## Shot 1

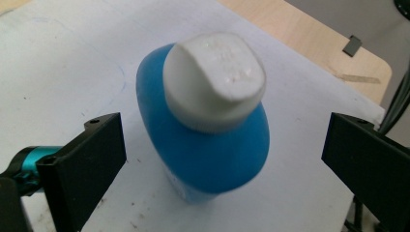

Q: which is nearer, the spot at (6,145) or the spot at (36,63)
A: the spot at (6,145)
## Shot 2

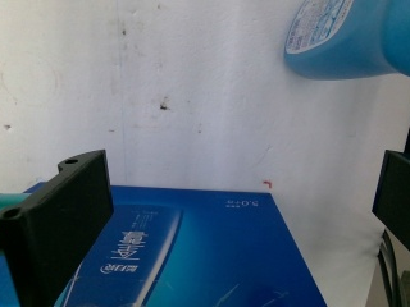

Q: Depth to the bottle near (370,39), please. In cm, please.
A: approx. 12 centimetres
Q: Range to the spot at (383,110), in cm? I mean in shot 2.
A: approx. 28 centimetres
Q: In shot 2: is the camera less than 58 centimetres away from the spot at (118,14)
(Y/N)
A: Y
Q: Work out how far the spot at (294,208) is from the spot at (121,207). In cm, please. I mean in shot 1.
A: approx. 19 centimetres
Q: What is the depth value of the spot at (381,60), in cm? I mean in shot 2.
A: approx. 12 centimetres
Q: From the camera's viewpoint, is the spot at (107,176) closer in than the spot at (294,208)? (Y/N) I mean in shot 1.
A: Y
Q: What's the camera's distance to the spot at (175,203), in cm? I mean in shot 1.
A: approx. 22 centimetres
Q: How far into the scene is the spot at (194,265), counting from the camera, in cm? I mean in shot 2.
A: approx. 18 centimetres
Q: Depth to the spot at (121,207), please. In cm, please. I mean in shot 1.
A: approx. 22 centimetres
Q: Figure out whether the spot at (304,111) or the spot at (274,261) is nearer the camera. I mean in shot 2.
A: the spot at (274,261)
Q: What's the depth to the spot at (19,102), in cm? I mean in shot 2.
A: approx. 28 centimetres
